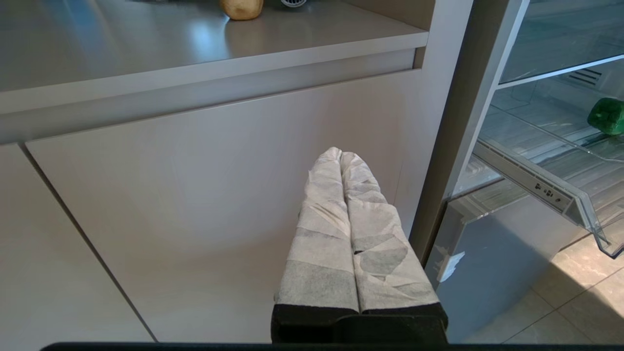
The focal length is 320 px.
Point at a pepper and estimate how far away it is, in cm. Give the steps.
Position in the image: (607, 116)
Opposite edges: (605, 97), (605, 134)
Apparent size = 134 - 97 = 37 px
Actual size ≈ 8.6 cm
Depth = focal length × actual size / apparent size = 320 × 8.6 / 37 = 74.4 cm
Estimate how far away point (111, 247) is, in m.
0.368
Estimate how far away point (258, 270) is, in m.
0.502
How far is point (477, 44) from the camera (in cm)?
42.8
